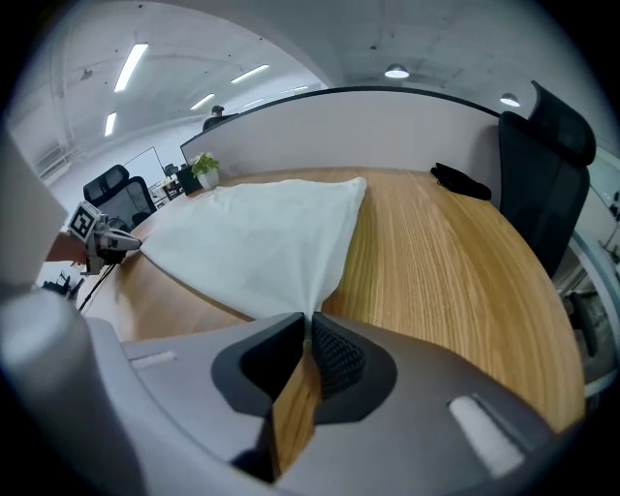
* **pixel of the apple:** not found
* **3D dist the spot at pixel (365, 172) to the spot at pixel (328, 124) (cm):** 19.5
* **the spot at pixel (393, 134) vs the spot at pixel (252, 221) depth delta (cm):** 13.2
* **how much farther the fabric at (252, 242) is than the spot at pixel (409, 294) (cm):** 6.0
